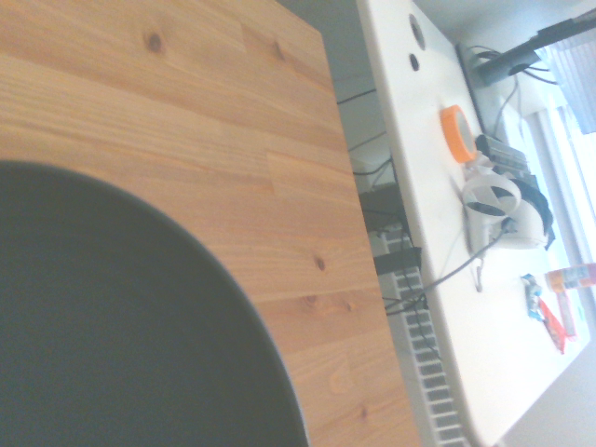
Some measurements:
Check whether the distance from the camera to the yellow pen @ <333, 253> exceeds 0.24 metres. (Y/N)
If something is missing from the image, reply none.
none
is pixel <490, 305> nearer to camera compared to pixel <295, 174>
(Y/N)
N
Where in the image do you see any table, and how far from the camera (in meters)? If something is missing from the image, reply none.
<187, 93>, 0.455 metres
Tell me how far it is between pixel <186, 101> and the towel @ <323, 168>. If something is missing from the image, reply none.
none
